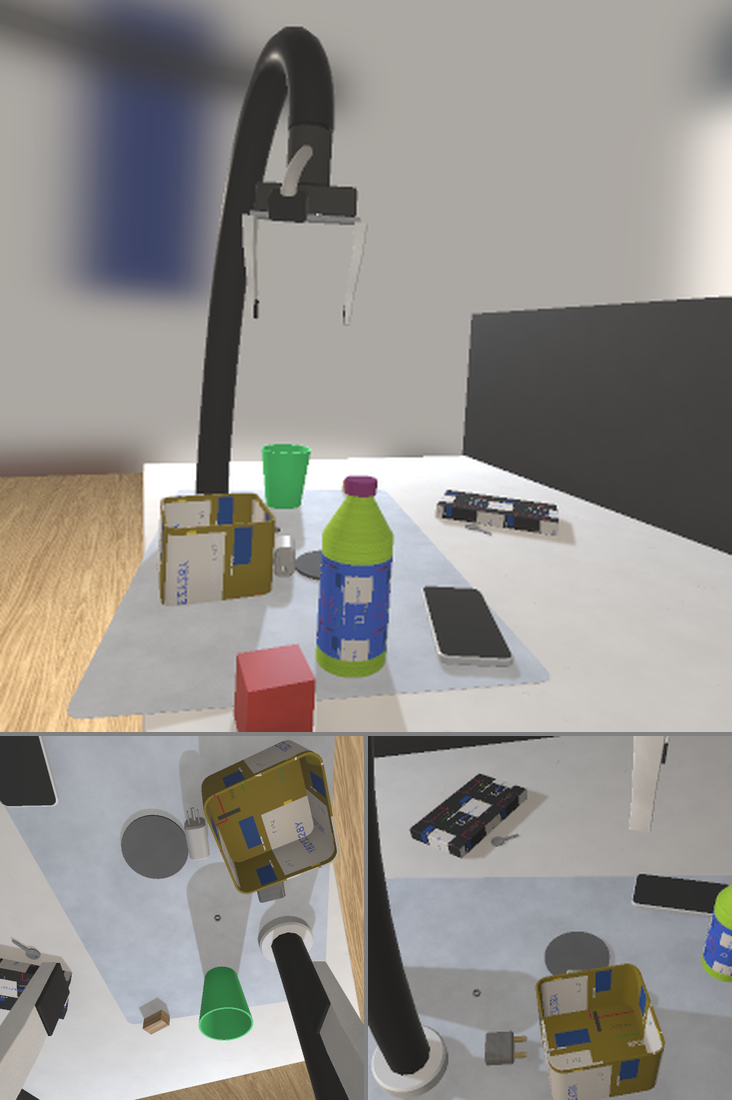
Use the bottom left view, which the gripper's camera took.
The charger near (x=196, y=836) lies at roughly 38.7 cm from the camera.
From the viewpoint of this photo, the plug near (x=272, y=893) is 45.6 cm away.
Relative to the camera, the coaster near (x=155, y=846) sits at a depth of 43.3 cm.
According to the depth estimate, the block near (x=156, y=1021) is 63.2 cm from the camera.
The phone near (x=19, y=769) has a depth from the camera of 37.7 cm.
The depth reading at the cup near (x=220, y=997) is 50.2 cm.
